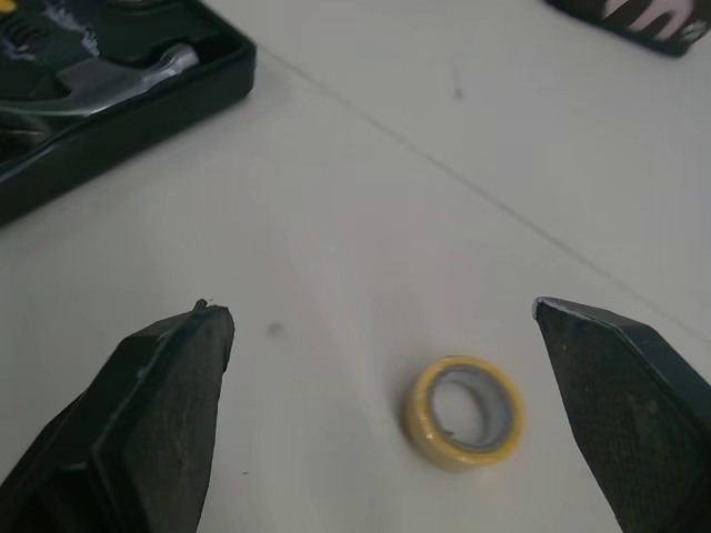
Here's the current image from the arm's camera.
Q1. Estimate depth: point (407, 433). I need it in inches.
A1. roughly 7.1 in

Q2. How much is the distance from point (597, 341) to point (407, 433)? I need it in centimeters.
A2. roughly 11.9 cm

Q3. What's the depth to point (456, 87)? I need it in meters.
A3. roughly 0.322 m

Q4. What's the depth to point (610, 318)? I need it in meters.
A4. roughly 0.078 m

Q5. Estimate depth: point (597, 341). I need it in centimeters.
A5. roughly 7.8 cm

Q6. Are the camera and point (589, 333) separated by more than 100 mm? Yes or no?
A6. no

